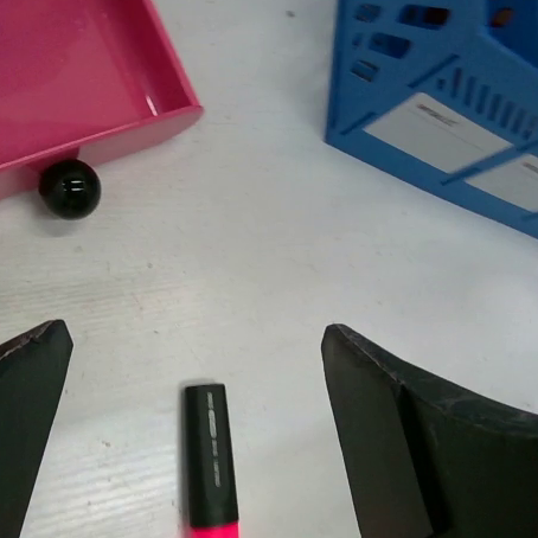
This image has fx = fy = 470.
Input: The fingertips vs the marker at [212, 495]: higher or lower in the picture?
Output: Higher.
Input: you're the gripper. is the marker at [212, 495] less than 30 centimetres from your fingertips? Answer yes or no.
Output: Yes.
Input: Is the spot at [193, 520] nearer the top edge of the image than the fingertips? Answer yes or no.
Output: No.
